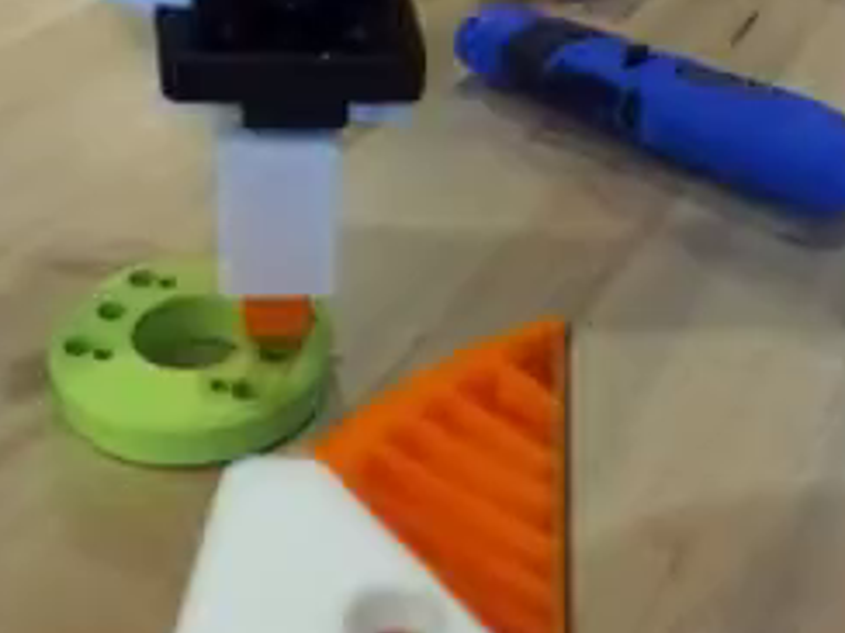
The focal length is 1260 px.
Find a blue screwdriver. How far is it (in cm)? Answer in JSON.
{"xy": [739, 129], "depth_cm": 52.0}
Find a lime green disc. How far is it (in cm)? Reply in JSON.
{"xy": [174, 396], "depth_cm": 38.4}
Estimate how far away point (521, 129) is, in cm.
57.4
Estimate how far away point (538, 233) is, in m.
0.51
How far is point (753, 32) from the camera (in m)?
0.68
